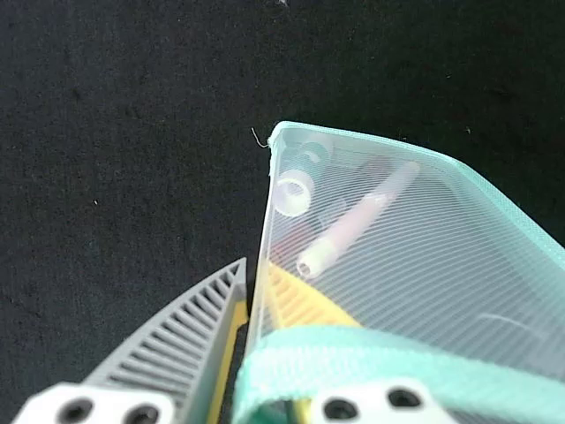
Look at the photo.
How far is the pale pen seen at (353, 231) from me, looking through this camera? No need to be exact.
22 cm.
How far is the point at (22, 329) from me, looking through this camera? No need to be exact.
27 cm.
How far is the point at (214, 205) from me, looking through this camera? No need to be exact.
25 cm.
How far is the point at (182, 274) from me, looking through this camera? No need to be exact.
26 cm.
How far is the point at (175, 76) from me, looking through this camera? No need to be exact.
24 cm.
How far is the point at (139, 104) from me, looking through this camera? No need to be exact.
24 cm.
